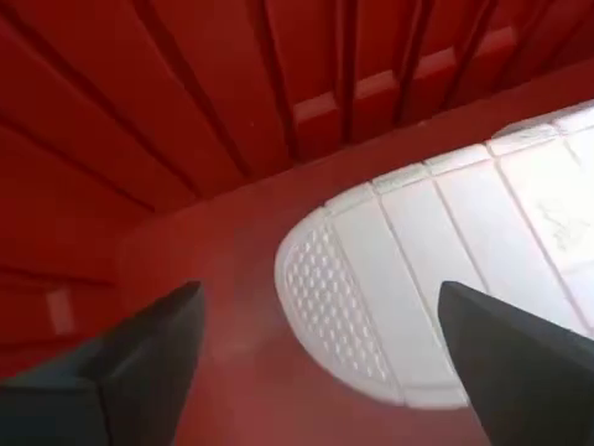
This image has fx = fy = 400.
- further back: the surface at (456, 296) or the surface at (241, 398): the surface at (241, 398)
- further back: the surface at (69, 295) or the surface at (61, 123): the surface at (69, 295)
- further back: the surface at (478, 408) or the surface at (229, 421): the surface at (229, 421)
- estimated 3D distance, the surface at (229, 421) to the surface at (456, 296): 17.1 centimeters
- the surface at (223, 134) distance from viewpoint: 19.3 centimeters
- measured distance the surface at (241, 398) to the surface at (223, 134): 14.4 centimeters
